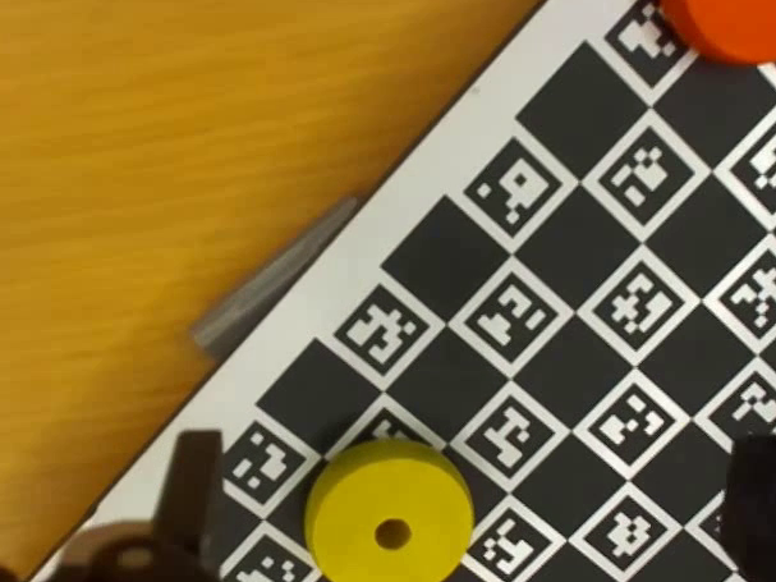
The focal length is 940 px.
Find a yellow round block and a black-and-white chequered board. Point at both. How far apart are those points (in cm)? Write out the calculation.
Yellow round block: pixel (390, 504), depth ≈ 20.2 cm
Black-and-white chequered board: pixel (651, 267), depth ≈ 20.1 cm
Difference in the image plane ≈ 7.5 cm
Depth difference = 20.2 - 20.1 = 0.1 cm
Straight-line distance = √(difference in the image plane² + depth difference²) = √(7.5² + 0.1²) = 7.5 cm
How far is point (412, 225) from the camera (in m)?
0.193
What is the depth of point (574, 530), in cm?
22.0
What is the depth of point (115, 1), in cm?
19.8
